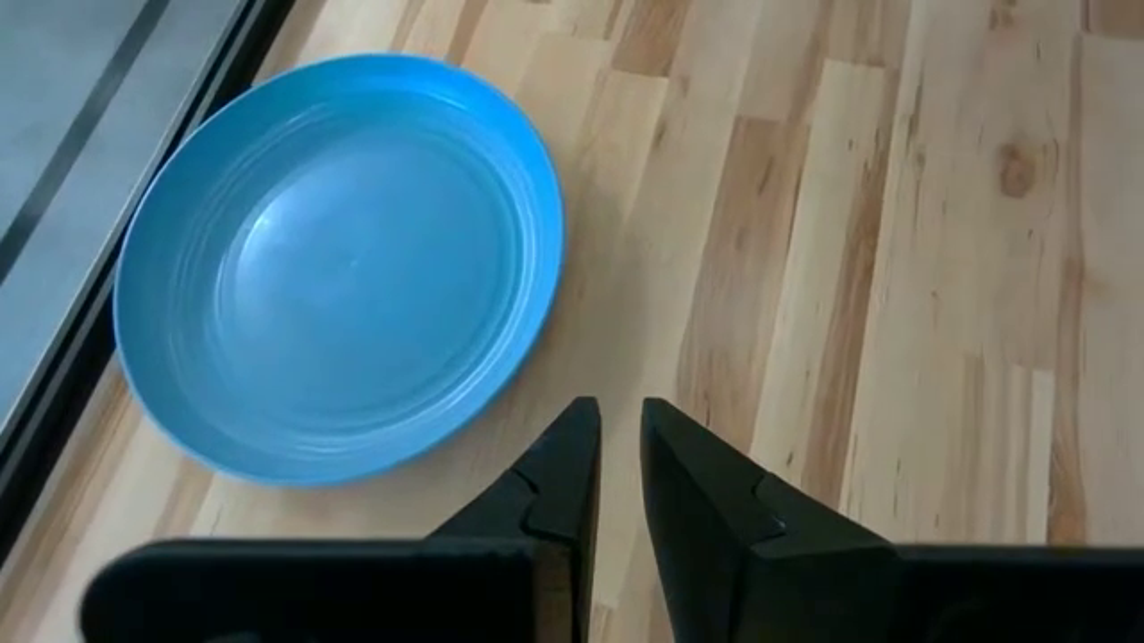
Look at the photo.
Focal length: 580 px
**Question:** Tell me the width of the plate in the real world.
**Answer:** around 25 cm

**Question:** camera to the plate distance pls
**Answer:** around 33 cm

